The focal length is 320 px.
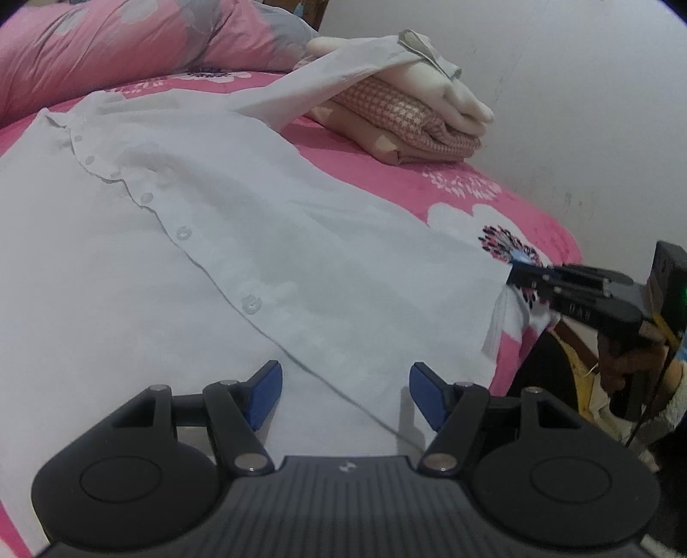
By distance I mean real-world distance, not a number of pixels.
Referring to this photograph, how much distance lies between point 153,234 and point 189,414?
164mm

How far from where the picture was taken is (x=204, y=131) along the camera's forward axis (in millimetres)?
323

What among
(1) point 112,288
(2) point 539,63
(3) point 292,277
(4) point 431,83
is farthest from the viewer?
(2) point 539,63

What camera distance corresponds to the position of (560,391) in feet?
0.859

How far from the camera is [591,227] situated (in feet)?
3.076

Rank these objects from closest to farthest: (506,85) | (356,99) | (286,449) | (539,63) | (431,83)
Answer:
(286,449)
(431,83)
(356,99)
(539,63)
(506,85)

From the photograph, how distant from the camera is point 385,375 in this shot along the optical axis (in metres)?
0.180

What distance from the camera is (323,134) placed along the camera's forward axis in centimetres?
45.9

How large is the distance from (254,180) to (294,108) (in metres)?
0.153

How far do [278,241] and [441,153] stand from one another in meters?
0.370

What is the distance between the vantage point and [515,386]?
0.263m

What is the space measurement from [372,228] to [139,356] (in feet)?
0.678

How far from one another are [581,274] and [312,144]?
1.233 ft

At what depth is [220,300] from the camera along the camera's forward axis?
0.590ft

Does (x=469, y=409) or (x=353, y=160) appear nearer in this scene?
(x=469, y=409)

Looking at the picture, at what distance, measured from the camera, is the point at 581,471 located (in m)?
0.046

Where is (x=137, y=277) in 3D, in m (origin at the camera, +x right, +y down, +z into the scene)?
(-0.130, -0.009, 0.169)

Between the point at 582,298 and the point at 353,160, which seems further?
the point at 353,160

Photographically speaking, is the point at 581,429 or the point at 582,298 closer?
the point at 581,429

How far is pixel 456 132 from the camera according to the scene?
456 millimetres

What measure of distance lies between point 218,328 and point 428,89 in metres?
0.386

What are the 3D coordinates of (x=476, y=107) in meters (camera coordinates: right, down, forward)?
(0.211, -0.299, 0.422)

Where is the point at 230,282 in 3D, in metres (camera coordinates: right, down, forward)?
(-0.072, -0.007, 0.191)
